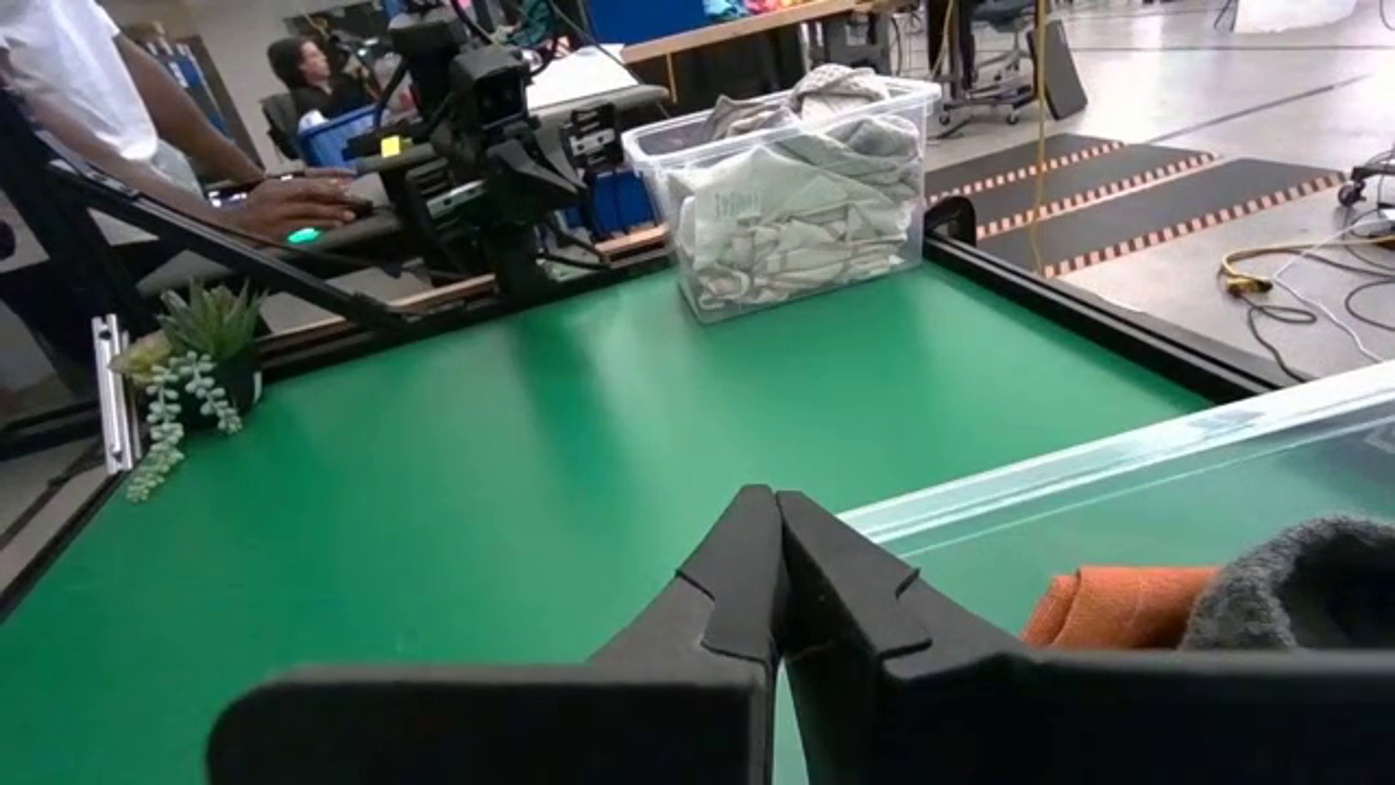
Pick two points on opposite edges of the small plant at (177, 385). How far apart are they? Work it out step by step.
True span: about 17.6 cm
Edge pixels: (162, 483), (193, 289)
Span in the image = sqrt((193 - 162)^2 + (483 - 289)^2) = 196 px
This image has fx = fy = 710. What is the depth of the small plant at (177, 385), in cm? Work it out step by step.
Distance from the camera = focal length * true span / span in the image = 710 * 17.6 / 196 = 63.8 cm
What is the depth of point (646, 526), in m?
0.408
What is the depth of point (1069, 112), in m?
4.490
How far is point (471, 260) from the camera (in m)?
0.820
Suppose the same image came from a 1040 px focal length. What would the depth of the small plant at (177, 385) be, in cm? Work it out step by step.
Distance from the camera = focal length * true span / span in the image = 1040 * 17.6 / 196 = 93.4 cm
